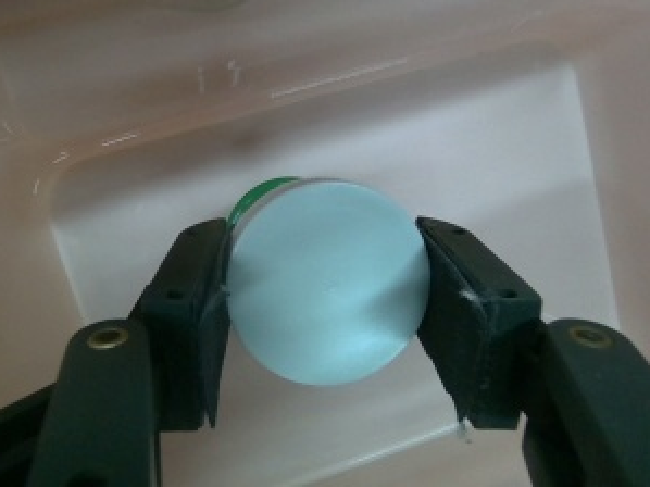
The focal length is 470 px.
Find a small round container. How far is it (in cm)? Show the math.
Location: (329, 266)
Endpoints: (328, 179), (328, 383)
Size in pixels = 383 - 179 = 204 px
Actual size ~ 4.0 cm
Depth = focal length * actual size / size in pixels = 470 * 4.0 / 204 = 9.2 cm
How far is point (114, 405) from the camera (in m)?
0.056
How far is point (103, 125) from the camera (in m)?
0.158
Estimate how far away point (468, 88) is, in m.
0.176
